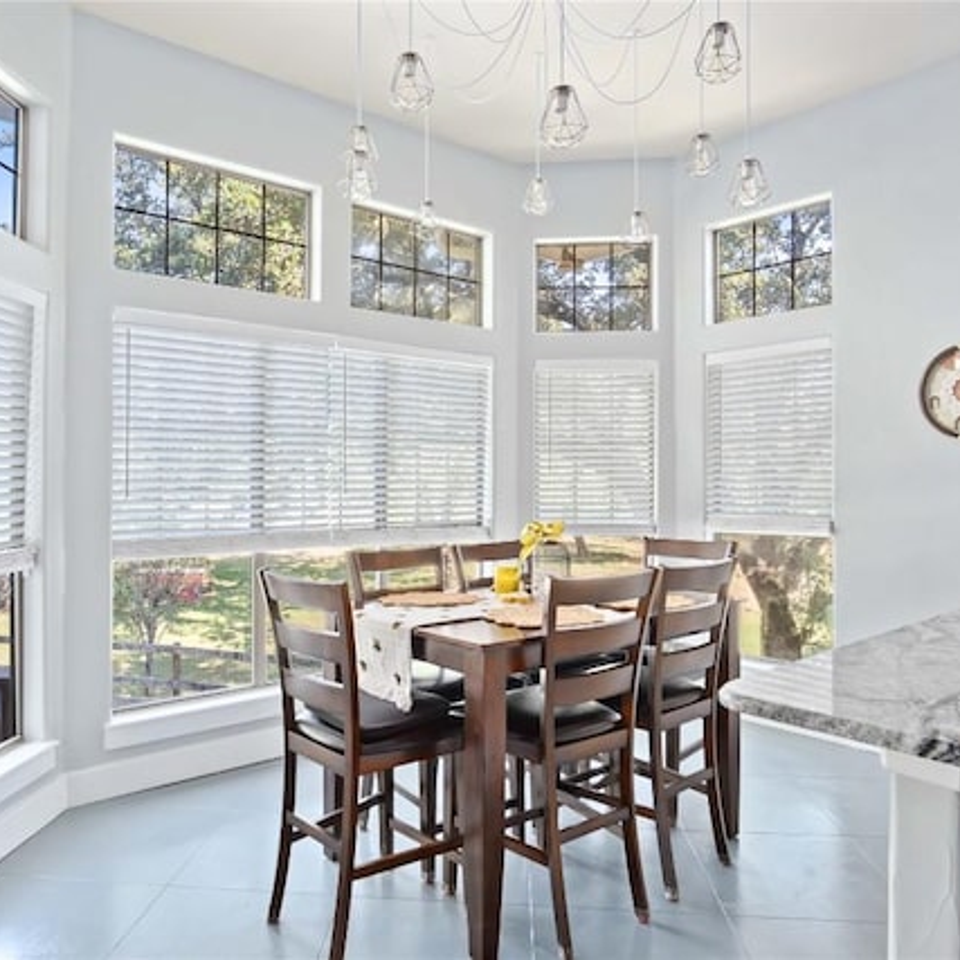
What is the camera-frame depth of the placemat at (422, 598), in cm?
303.5
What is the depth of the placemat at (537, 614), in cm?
269.5
